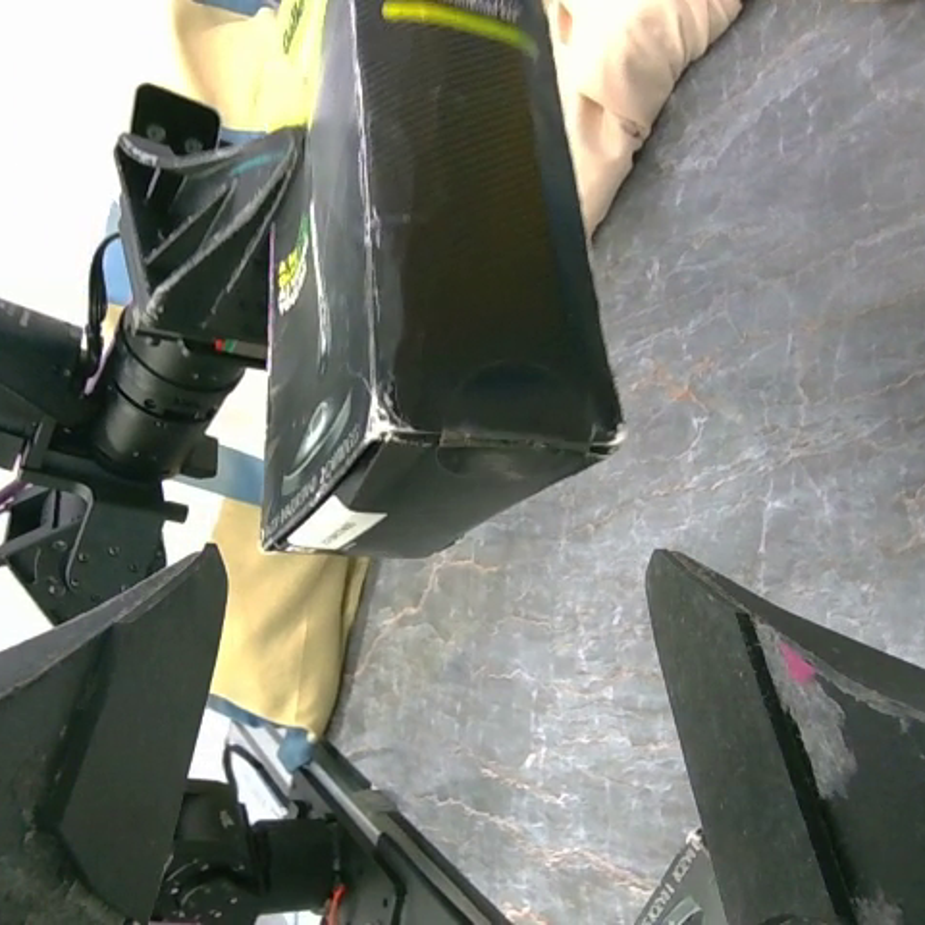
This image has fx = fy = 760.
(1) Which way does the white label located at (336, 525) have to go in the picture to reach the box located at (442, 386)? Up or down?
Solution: up
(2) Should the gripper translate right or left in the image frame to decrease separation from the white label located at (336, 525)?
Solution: left
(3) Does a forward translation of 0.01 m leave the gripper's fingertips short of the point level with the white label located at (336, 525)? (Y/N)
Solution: Y
